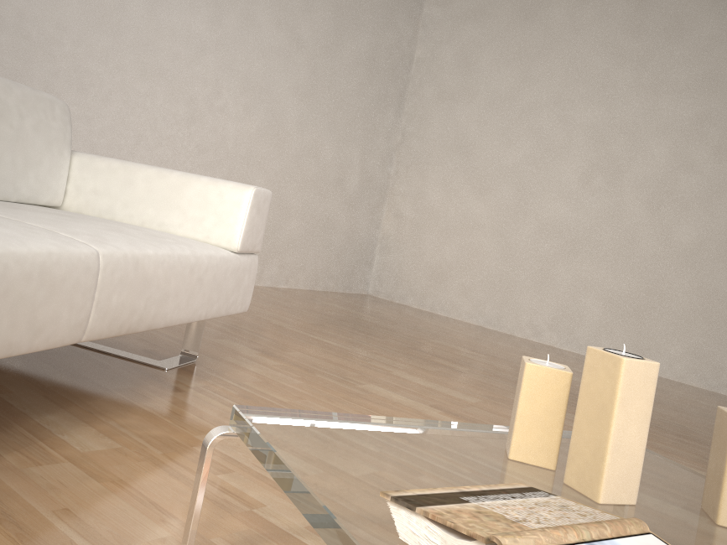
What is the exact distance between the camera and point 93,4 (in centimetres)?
350

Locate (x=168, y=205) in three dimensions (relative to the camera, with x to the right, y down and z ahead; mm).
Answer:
(-588, -202, 2184)

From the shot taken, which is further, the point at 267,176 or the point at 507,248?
the point at 507,248

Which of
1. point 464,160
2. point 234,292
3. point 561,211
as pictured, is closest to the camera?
point 234,292

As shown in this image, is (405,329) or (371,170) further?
(371,170)

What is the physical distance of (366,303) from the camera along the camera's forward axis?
5.07 m

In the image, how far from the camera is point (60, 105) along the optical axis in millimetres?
2236

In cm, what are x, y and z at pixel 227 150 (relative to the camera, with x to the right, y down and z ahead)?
(-82, -74, 437)

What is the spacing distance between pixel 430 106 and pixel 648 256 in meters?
1.95

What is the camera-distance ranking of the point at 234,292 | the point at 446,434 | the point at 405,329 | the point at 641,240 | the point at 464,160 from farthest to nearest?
the point at 464,160, the point at 641,240, the point at 405,329, the point at 234,292, the point at 446,434

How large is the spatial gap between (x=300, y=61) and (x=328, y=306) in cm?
160

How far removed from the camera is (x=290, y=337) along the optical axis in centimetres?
316

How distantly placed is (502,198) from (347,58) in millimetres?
1461

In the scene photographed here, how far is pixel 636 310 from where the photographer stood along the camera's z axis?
453cm

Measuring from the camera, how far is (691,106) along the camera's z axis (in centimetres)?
437

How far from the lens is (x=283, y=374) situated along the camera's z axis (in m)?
2.45

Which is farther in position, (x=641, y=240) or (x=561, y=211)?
(x=561, y=211)

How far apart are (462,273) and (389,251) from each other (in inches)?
25.9

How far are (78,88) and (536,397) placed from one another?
3.18m

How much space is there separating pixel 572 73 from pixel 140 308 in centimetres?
397

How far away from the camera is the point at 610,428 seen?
0.96 metres

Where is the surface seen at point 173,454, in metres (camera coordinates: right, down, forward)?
(-0.38, 0.36, 1.54)

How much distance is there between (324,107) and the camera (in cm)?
495
